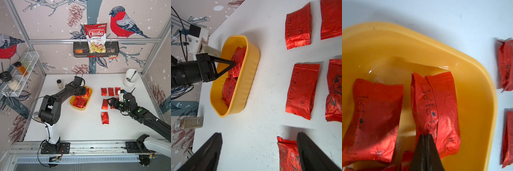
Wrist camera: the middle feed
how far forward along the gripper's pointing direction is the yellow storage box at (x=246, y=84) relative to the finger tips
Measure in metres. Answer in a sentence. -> The approach-axis offset between the TCP and the yellow storage box at (x=246, y=84) is 0.209 metres.
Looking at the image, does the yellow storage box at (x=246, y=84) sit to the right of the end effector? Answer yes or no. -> no
